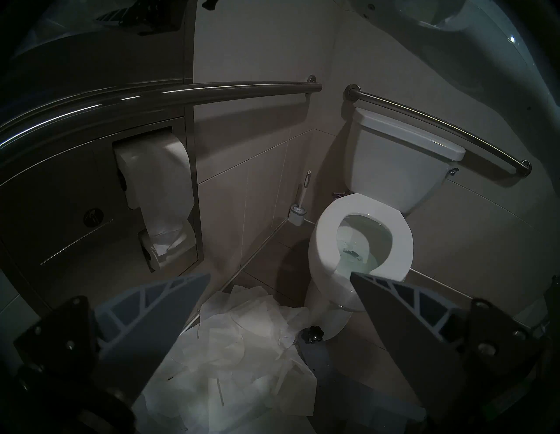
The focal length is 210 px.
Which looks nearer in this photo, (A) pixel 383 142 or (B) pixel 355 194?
(A) pixel 383 142

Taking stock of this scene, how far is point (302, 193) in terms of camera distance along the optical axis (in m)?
1.344

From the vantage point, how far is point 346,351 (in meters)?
0.854

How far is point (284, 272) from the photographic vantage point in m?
1.122

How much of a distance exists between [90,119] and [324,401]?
940 millimetres

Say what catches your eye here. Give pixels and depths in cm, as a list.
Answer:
- thick white toilet paper roll [154,178]: 36.0 cm
- white ceramic toilet [361,239]: 94.7 cm

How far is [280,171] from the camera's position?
100.6cm

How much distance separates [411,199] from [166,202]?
94.3 cm

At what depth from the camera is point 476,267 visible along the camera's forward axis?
106.4 cm

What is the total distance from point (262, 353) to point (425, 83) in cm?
127.6

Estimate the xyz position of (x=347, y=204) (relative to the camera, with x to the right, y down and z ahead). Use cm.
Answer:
(28.7, -5.6, 88.0)

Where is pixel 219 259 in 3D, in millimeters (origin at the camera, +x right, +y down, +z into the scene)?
(-239, 169, 846)

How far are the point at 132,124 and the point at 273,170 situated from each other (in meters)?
0.657

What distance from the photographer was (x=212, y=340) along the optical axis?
2.445 ft

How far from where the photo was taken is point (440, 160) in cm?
76.1

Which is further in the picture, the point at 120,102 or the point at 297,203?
the point at 297,203

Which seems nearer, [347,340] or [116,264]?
[116,264]

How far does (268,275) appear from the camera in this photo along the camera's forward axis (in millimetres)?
1093
